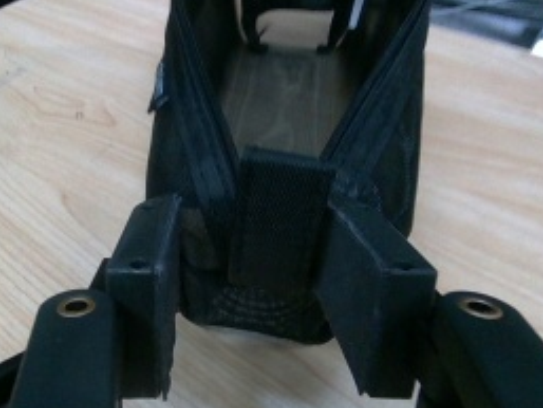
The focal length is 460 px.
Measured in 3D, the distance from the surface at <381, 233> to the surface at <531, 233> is 5.7in.
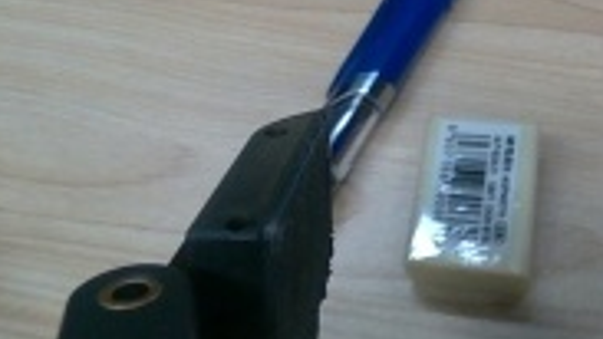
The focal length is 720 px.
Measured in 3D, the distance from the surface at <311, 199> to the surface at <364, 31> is 3.5in.
